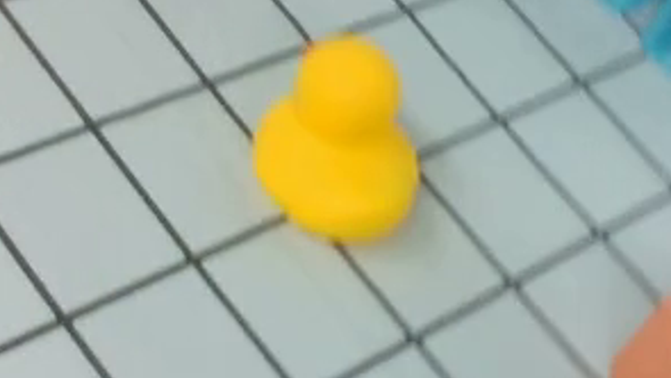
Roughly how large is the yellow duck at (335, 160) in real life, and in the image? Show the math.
Physical size ~ 5.3 cm
Edges: (310, 49), (353, 240)
Apparent size = sqrt((353 - 310)**2 + (240 - 49)**2) = 196 px
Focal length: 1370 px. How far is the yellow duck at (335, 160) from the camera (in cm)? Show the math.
Depth = focal length * physical size / apparent size = 1370 * 5.3 / 196 = 37.0 cm
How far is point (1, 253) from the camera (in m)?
0.344
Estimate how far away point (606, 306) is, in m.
0.405
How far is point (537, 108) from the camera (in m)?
0.442
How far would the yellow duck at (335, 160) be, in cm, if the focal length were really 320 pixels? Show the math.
Depth = focal length * physical size / apparent size = 320 * 5.3 / 196 = 8.7 cm
